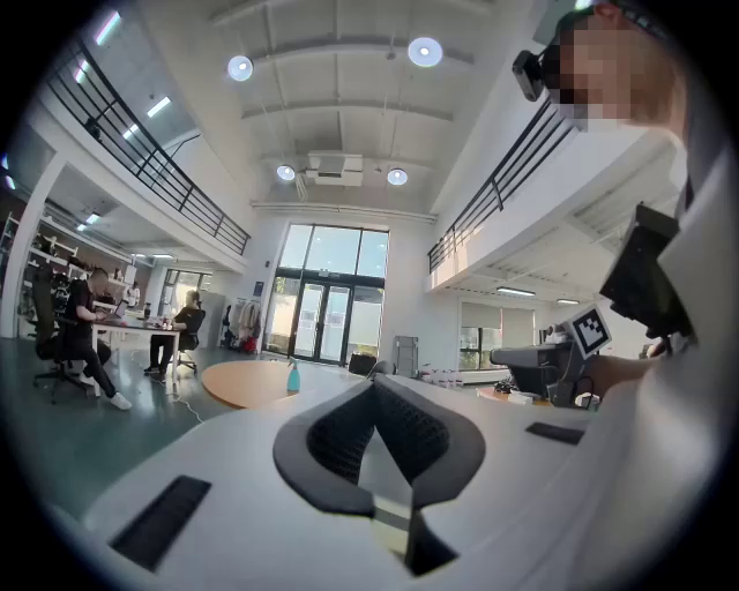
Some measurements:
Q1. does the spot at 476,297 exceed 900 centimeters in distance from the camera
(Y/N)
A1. N

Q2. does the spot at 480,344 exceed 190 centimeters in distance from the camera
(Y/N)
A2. Y

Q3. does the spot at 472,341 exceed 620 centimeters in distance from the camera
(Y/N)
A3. N

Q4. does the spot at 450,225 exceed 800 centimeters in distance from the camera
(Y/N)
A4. N

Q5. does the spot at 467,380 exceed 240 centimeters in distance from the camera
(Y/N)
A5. Y

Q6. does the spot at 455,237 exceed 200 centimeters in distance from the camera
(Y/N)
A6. Y

